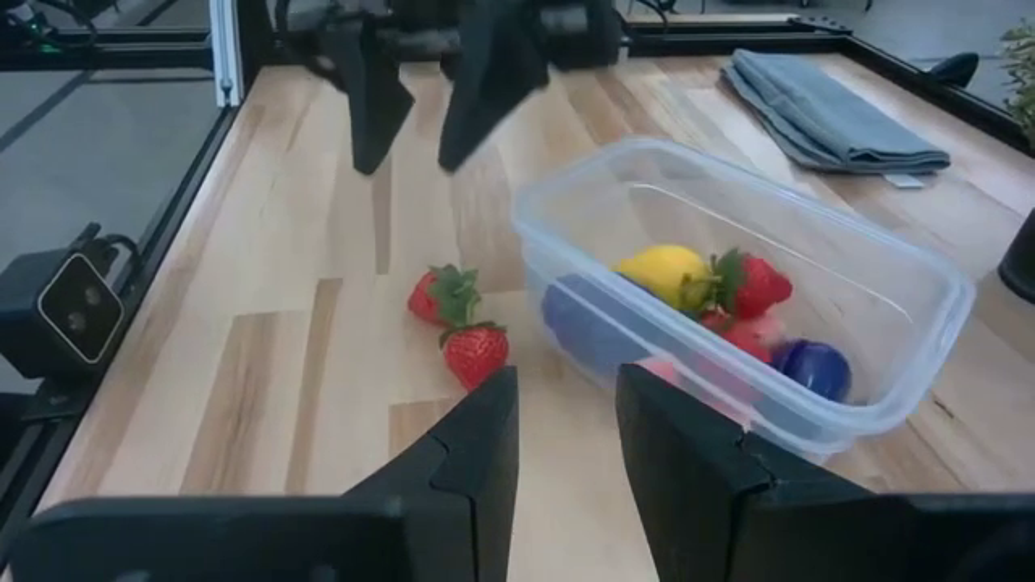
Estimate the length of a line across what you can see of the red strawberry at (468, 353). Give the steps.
Actual size ≈ 3.2 cm
Edge pixels: (450, 369), (500, 329)
Apparent size = √((500 - 450)² + (369 - 329)²) = 64 px
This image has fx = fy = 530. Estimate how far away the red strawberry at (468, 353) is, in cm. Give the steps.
Distance from the camera = focal length × actual size / apparent size = 530 × 3.2 / 64 = 26.5 cm
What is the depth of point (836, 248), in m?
0.25
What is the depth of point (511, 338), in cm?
29.5
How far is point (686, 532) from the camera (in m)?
0.07
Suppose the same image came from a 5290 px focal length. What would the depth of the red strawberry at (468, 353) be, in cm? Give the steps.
Distance from the camera = focal length × actual size / apparent size = 5290 × 3.2 / 64 = 264.5 cm
